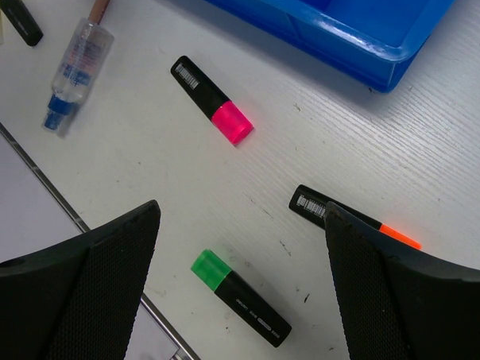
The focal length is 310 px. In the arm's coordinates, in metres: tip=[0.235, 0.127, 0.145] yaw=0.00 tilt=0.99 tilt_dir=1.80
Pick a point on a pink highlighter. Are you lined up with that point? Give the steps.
Pink highlighter: at (221, 111)
Where the gripper would land if lowered vertically: (294, 202)
Error right in the picture ≈ -0.066 m
Error up in the picture ≈ 0.082 m
Picture right, in the arm's axes = (cos(yaw), sin(yaw)) = (cos(0.00), sin(0.00)) = (1.000, 0.000)
Picture up, in the arm's axes = (-sin(yaw), cos(yaw)) = (0.000, 1.000)
Move = error right · picture right + error up · picture up = -0.066 · (1.000, 0.000) + 0.082 · (0.000, 1.000) = (-0.066, 0.082) m
Target = tip + move = (0.235, 0.127) + (-0.066, 0.082) = (0.169, 0.209) m
Distance to move = √((-0.066)² + 0.082²) = 0.105 m
Lined up (within 0.02 m)? 0.105 ≥ 0.02, so no
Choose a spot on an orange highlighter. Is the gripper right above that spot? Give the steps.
Orange highlighter: at (307, 203)
Where the gripper would land if lowered vertically: (294, 202)
Error right in the picture ≈ 0.011 m
Error up in the picture ≈ -0.001 m
Picture right, in the arm's axes = (cos(yaw), sin(yaw)) = (cos(0.00), sin(0.00)) = (1.000, 0.000)
Picture up, in the arm's axes = (-sin(yaw), cos(yaw)) = (0.000, 1.000)
Move = error right · picture right + error up · picture up = 0.011 · (1.000, 0.000) + (-0.001) · (0.000, 1.000) = (0.011, -0.001) m
Target = tip + move = (0.235, 0.127) + (0.011, -0.001) = (0.246, 0.126) m
Distance to move = √(0.011² + (-0.001)²) = 0.011 m
Lined up (within 0.02 m)? 0.011 < 0.02, so yes
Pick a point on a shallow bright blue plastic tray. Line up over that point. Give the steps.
Shallow bright blue plastic tray: at (366, 26)
Where the gripper would land if lowered vertically: (294, 202)
Error right in the picture ≈ 0.061 m
Error up in the picture ≈ 0.146 m
Picture right, in the arm's axes = (cos(yaw), sin(yaw)) = (cos(0.00), sin(0.00)) = (1.000, 0.000)
Picture up, in the arm's axes = (-sin(yaw), cos(yaw)) = (0.000, 1.000)
Move = error right · picture right + error up · picture up = 0.061 · (1.000, 0.000) + 0.146 · (0.000, 1.000) = (0.061, 0.146) m
Target = tip + move = (0.235, 0.127) + (0.061, 0.146) = (0.296, 0.273) m
Distance to move = √(0.061² + 0.146²) = 0.158 m
Already lined up (within 0.02 m)? 0.158 ≥ 0.02, so no
